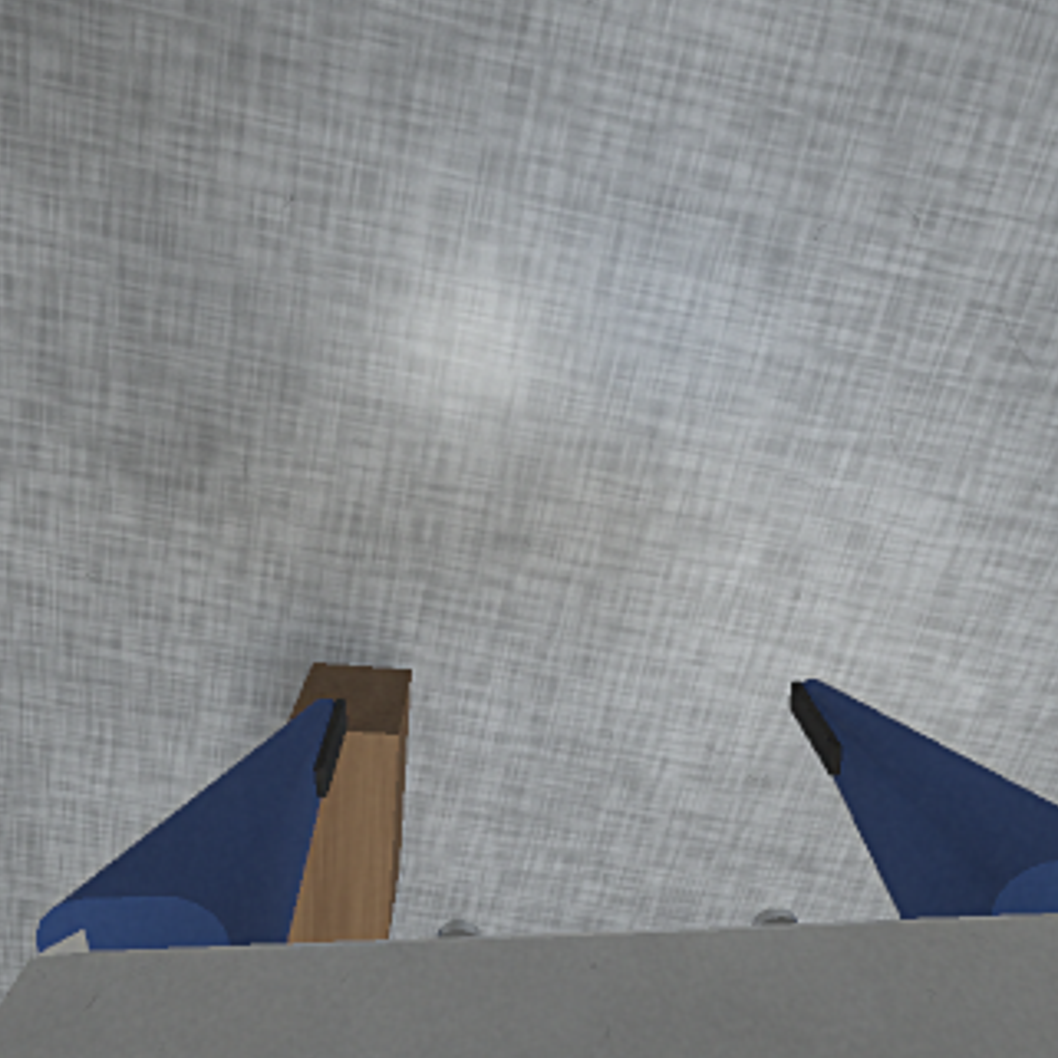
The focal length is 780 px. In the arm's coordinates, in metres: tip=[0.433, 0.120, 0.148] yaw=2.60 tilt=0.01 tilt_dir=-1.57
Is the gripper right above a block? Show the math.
Block: at (357, 809)
Where the gripper would land: (547, 558)
Gap right in the picture ≈ -0.053 m
Gap up in the picture ≈ -0.056 m
Picture right, in the arm's axes = (cos(yaw), sin(yaw)) = (cos(2.60), sin(2.60)) = (-0.857, 0.516)
Picture up, in the arm's axes = (-sin(yaw), cos(yaw)) = (-0.516, -0.857)
Move = gap right × picture right + gap up × picture up = -0.053 × (-0.857, 0.516) + (-0.056) × (-0.516, -0.857) = (0.074, 0.021) m
New position = tip + move = (0.433, 0.120) + (0.074, 0.021) = (0.507, 0.141) m
Length of the move = √(0.074² + 0.021²) = 0.077 m
Lined up (within 0.02 m)? 0.077 ≥ 0.02, so no
